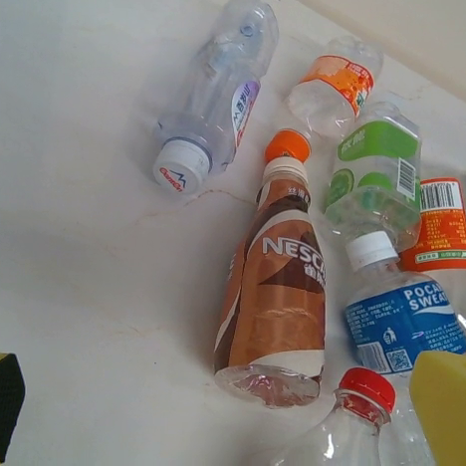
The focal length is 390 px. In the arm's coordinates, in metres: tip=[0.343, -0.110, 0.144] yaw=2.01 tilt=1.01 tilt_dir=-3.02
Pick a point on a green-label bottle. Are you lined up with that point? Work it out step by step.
Green-label bottle: pixel (377, 162)
Where the gripper would land if lowered straight down: (101, 404)
Offset right in the image ≈ 0.170 m
Offset up in the image ≈ 0.162 m
Image right, in the arm's axes = (cos(yaw), sin(yaw)) = (cos(2.01), sin(2.01)) = (-0.425, 0.905)
Image up, in the arm's axes = (-sin(yaw), cos(yaw)) = (-0.905, -0.425)
Move = offset right · image right + offset up · image up = 0.170 · (-0.425, 0.905) + 0.162 · (-0.905, -0.425) = (-0.219, 0.085) m
Target = tip + move = (0.343, -0.110) + (-0.219, 0.085) = (0.124, -0.025) m
Distance to move = √((-0.219)² + 0.085²) = 0.235 m
Lined up (within 0.02 m)? 0.235 ≥ 0.02, so no
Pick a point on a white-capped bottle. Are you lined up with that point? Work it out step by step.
White-capped bottle: pixel (213, 98)
Where the gripper would land if lowered straight down: (101, 404)
Offset right in the image ≈ 0.037 m
Offset up in the image ≈ 0.172 m
Image right, in the arm's axes = (cos(yaw), sin(yaw)) = (cos(2.01), sin(2.01)) = (-0.425, 0.905)
Image up, in the arm's axes = (-sin(yaw), cos(yaw)) = (-0.905, -0.425)
Move = offset right · image right + offset up · image up = 0.037 · (-0.425, 0.905) + 0.172 · (-0.905, -0.425) = (-0.171, -0.040) m
Target = tip + move = (0.343, -0.110) + (-0.171, -0.040) = (0.172, -0.150) m
Distance to move = √((-0.171)² + (-0.040)²) = 0.176 m
Lined up (within 0.02 m)? 0.176 ≥ 0.02, so no
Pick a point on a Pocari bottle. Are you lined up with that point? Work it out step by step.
Pocari bottle: pixel (402, 322)
Where the gripper would land if lowered straight down: (101, 404)
Offset right in the image ≈ 0.161 m
Offset up in the image ≈ 0.045 m
Image right, in the arm's axes = (cos(yaw), sin(yaw)) = (cos(2.01), sin(2.01)) = (-0.425, 0.905)
Image up, in the arm's axes = (-sin(yaw), cos(yaw)) = (-0.905, -0.425)
Move = offset right · image right + offset up · image up = 0.161 · (-0.425, 0.905) + 0.045 · (-0.905, -0.425) = (-0.109, 0.127) m
Target = tip + move = (0.343, -0.110) + (-0.109, 0.127) = (0.234, 0.017) m
Distance to move = √((-0.109)² + 0.127²) = 0.167 m
Lined up (within 0.02 m)? 0.167 ≥ 0.02, so no
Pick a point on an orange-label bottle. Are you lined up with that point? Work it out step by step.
Orange-label bottle: pixel (343, 79)
Where the gripper would land if lowered straight down: (101, 404)
Offset right in the image ≈ 0.151 m
Offset up in the image ≈ 0.239 m
Image right, in the arm's axes = (cos(yaw), sin(yaw)) = (cos(2.01), sin(2.01)) = (-0.425, 0.905)
Image up, in the arm's axes = (-sin(yaw), cos(yaw)) = (-0.905, -0.425)
Move = offset right · image right + offset up · image up = 0.151 · (-0.425, 0.905) + 0.239 · (-0.905, -0.425) = (-0.280, 0.035) m
Target = tip + move = (0.343, -0.110) + (-0.280, 0.035) = (0.063, -0.075) m
Distance to move = √((-0.280)² + 0.035²) = 0.282 m
Lined up (within 0.02 m)? 0.282 ≥ 0.02, so no
